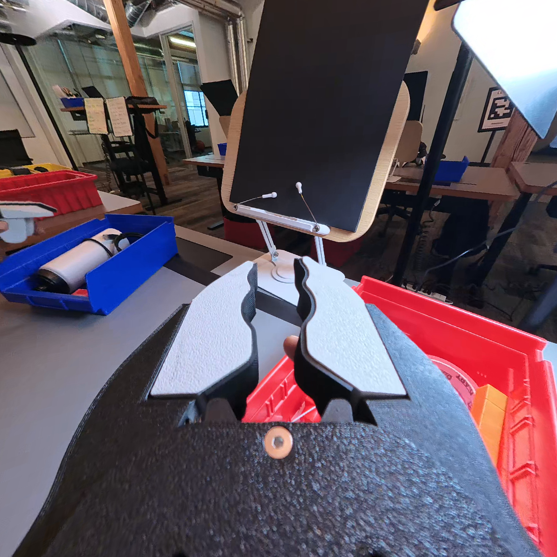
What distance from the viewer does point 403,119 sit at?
31.5cm

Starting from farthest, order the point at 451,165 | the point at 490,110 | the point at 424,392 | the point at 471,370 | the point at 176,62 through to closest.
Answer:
the point at 176,62, the point at 490,110, the point at 451,165, the point at 471,370, the point at 424,392

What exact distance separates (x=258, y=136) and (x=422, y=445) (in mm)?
509

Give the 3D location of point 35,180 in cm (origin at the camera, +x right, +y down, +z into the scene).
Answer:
(-92.7, -37.5, 89.1)

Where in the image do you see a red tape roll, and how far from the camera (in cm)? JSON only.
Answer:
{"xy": [458, 379], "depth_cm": 31.2}

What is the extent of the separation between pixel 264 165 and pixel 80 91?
676.9cm

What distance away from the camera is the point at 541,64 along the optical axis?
0.23m

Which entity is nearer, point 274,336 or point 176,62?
point 274,336

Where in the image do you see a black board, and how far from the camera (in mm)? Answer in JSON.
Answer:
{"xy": [316, 120], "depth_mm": 382}

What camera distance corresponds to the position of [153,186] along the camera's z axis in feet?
13.78

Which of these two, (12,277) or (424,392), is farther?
(12,277)

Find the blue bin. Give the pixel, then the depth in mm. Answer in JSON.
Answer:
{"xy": [129, 271], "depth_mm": 494}

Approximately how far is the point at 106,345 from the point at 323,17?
633 millimetres

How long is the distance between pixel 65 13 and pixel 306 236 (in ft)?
18.20

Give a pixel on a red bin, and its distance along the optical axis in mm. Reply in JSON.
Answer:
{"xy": [452, 325], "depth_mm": 312}

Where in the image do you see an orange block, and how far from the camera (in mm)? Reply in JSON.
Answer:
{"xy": [488, 412], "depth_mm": 248}

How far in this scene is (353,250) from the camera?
205.1 centimetres

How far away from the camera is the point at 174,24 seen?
13.665ft

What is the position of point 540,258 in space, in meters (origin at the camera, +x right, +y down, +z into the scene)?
(2.193, -0.164, 1.956)

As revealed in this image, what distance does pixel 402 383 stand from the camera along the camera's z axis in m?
0.07

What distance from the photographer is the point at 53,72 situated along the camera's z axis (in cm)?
447.2

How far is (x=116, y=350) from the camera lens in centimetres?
38.8
